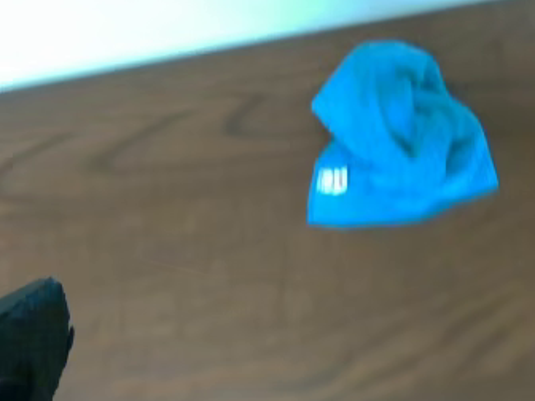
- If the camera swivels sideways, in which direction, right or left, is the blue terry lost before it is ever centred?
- left
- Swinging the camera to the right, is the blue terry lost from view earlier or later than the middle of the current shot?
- later
